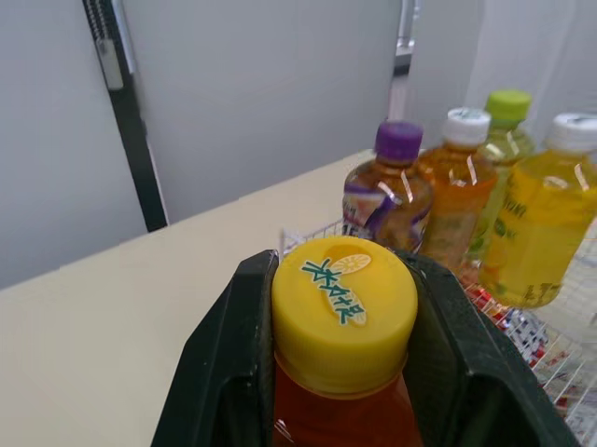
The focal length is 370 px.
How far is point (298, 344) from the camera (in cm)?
7.2
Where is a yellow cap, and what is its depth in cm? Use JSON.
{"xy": [345, 292], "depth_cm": 7.7}
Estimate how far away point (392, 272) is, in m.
0.080
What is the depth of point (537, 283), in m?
0.297
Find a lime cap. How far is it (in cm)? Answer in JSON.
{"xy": [506, 104], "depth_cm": 28.4}
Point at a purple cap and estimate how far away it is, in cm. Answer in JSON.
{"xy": [398, 139], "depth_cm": 23.4}
